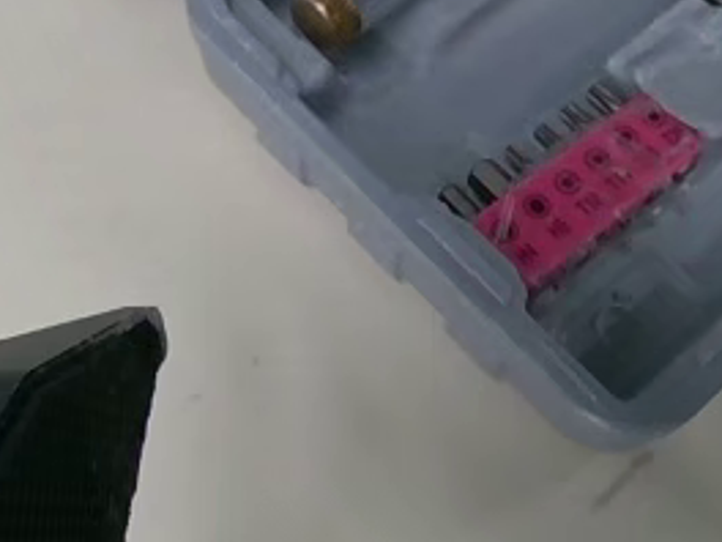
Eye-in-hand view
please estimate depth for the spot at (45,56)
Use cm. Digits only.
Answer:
20.5
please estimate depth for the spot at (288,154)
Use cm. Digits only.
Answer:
19.3
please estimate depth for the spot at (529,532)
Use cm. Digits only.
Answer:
17.0
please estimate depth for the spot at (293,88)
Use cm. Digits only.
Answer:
18.9
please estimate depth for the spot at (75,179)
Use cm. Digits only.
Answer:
19.3
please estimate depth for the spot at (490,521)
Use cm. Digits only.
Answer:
17.0
